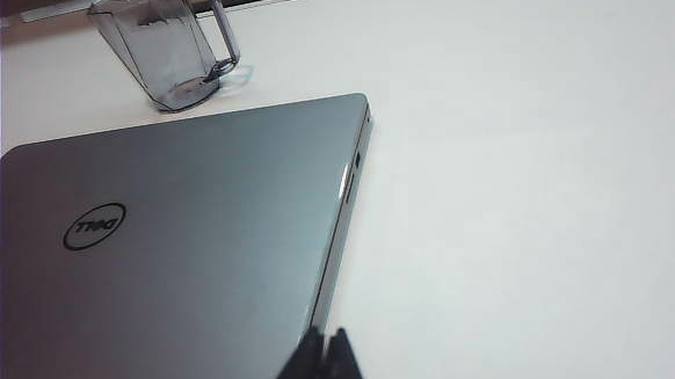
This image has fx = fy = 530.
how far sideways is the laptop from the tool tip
Left by 10.9 cm.
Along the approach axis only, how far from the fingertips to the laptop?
About 15.5 cm.
